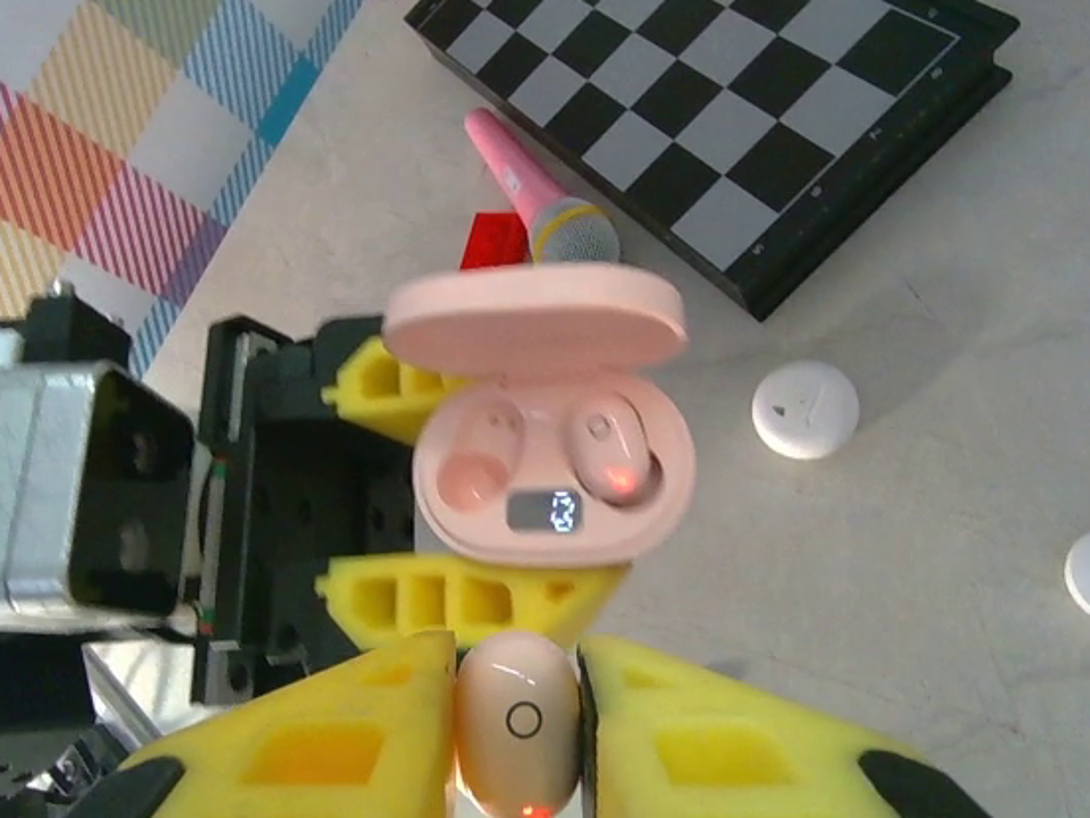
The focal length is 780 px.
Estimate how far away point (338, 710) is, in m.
0.071
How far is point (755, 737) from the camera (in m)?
0.069
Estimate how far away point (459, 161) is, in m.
0.561
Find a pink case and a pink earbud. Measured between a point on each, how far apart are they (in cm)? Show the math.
Pink case: at (547, 334), depth ≈ 14.5 cm
Pink earbud: at (609, 449), depth ≈ 15.1 cm
Difference in the image plane ≈ 2.5 cm
Depth difference = 15.1 - 14.5 = 0.6 cm
Total distance = sqrt(difference in the image plane^2 + depth difference^2) = sqrt(2.5^2 + 0.6^2) = 2.6 cm
